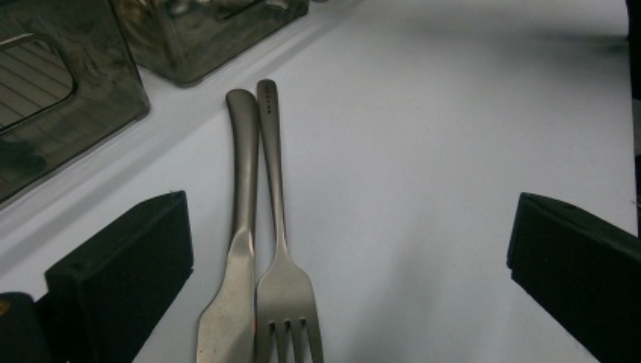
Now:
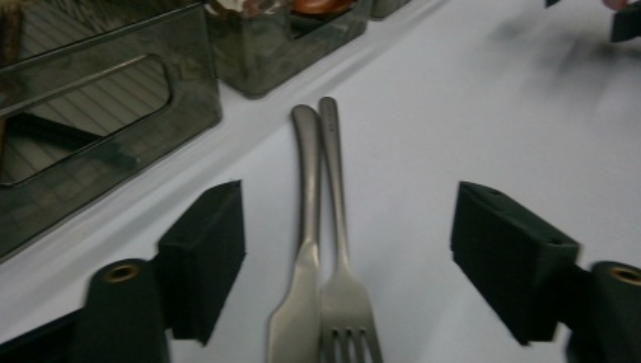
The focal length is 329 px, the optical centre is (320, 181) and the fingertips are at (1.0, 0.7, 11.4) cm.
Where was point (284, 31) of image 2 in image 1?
[211, 11]
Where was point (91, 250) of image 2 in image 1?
out of view
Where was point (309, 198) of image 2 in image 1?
[245, 184]
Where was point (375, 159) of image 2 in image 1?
[318, 138]
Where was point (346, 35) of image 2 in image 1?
[287, 15]
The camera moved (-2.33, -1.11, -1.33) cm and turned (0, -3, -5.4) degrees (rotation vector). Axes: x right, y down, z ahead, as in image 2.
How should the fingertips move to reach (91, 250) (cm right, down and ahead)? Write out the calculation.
Match in image 1: out of view, so can't triangulate
Depth ~ 15.6 cm
Right of the camera = (x - centre x) * depth / focal length = (91 - 320) * 15.6 / 329 = -10.9 cm
Down from the camera = (y - centre y) * depth / focal length = (250 - 181) * 15.6 / 329 = 3.3 cm
From the fingertips = (right, down, depth) - fingertips = (-10.9, 3.3, 15.6) - (1.0, 0.7, 11.4) = (-11.9, 2.6, 4.2) cm
Would closing now pinch that exact spot? no
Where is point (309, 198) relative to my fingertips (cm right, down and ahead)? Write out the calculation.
Match in image 1: (245, 184)
Lens distortion: small
With the camera's turn undone = (245, 184) rotated by (0, 3, 5.4) degrees = (263, 178)
Shift in x = 263 - 309 = -46 px
Pixels from centre = 263 - 320 = -57 px
Depth = (focal length * move right - pixels from centre * move ahead) / shift = (329 * (-2.33) - (-57) * (-1.33)) / (-46) = (-766.57 - 75.81) / (-46) = -842.38 / (-46) = 18.3 cm
Right of the camera = (x - centre x) * depth / focal length = (309 - 320) * 18.3 / 329 = -0.6 cm
Down from the camera = (y - centre y) * depth / focal length = (198 - 181) * 18.3 / 329 = 0.9 cm
From the fingertips = (right, down, depth) - fingertips = (-0.6, 0.9, 18.3) - (1.0, 0.7, 11.4) = (-1.6, 0.2, 6.9) cm
Would closing now pinch that exact spot? no
